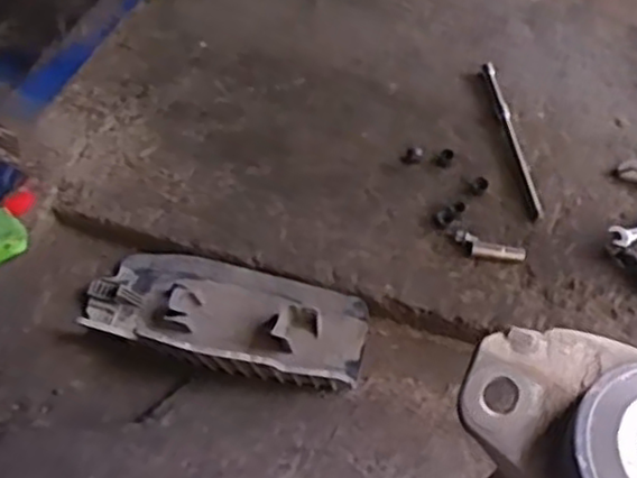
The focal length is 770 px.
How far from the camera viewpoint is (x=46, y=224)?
1.290m

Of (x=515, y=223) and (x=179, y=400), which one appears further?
(x=515, y=223)

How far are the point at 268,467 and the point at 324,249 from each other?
0.356 meters

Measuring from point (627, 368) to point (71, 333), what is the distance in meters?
1.082

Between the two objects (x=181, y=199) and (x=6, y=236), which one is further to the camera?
(x=181, y=199)

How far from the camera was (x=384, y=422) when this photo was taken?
1077 millimetres

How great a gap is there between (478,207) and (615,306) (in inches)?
10.24

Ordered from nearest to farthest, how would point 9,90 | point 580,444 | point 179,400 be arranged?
point 580,444
point 179,400
point 9,90

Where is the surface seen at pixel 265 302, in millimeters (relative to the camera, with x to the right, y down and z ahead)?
(-81, 96, 1173)

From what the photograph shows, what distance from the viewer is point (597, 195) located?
4.147ft

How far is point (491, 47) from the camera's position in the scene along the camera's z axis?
1514 millimetres

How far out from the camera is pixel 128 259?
127.4cm

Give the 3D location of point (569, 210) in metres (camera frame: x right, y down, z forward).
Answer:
(0.408, -0.047, 1.245)

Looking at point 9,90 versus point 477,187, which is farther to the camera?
point 9,90

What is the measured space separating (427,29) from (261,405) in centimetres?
85.4

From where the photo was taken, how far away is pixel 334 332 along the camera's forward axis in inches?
45.27

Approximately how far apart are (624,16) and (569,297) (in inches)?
29.86

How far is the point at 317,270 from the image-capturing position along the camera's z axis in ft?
3.887

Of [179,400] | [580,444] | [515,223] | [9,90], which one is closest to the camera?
[580,444]

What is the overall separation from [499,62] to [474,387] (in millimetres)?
1300

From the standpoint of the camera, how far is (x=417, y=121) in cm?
138.4

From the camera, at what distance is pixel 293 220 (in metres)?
1.246

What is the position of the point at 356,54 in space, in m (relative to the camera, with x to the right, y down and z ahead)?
(0.075, -0.366, 1.525)
